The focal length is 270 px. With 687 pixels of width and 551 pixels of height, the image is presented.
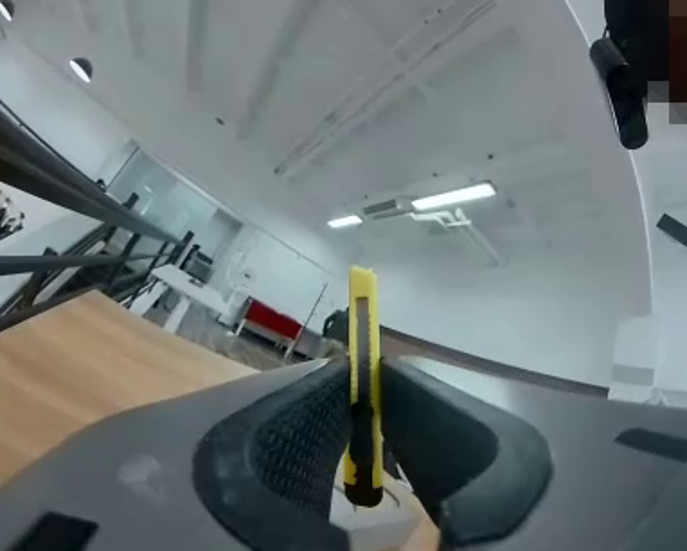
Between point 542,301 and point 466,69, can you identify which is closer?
point 466,69

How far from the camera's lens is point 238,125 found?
430.0cm

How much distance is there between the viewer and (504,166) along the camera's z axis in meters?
2.427

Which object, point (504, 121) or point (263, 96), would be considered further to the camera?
point (263, 96)

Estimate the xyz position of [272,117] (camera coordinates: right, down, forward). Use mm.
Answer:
(-1131, -2371, 3692)

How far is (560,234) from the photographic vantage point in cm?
273.1

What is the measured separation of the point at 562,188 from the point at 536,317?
1.449m

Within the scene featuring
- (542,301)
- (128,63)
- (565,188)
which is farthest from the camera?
(128,63)

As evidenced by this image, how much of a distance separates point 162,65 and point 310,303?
199.46 inches

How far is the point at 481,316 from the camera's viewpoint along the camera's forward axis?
3.257 meters

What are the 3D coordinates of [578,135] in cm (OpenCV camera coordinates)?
(94.8, -52.6, 78.2)

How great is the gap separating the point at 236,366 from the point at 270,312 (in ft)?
11.724

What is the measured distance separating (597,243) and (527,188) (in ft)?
3.405

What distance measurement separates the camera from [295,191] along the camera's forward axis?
5274mm

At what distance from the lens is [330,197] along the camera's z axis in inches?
201.60

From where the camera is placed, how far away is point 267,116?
372.0 centimetres

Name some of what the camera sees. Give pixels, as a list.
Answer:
- yellow utility knife [360, 379]

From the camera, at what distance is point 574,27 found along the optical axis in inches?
17.52
